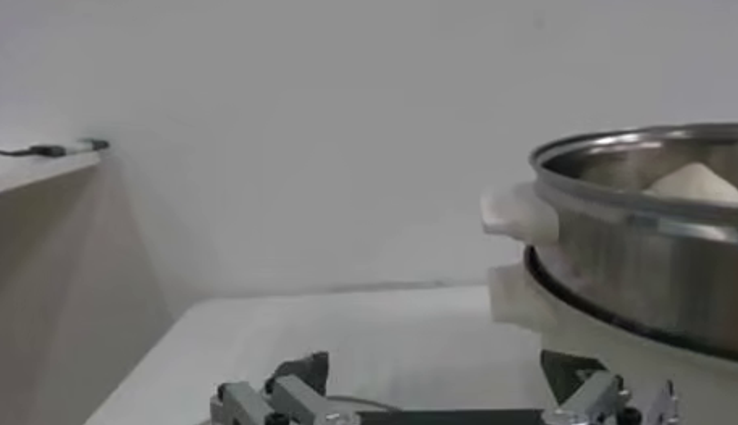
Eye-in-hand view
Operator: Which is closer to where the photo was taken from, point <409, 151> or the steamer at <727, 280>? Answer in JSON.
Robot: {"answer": "steamer at <727, 280>"}
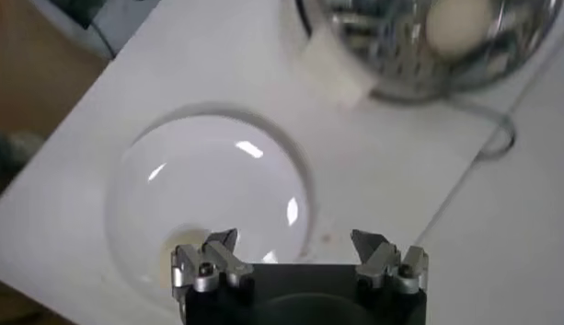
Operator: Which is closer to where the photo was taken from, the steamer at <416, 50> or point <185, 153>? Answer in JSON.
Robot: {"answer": "steamer at <416, 50>"}
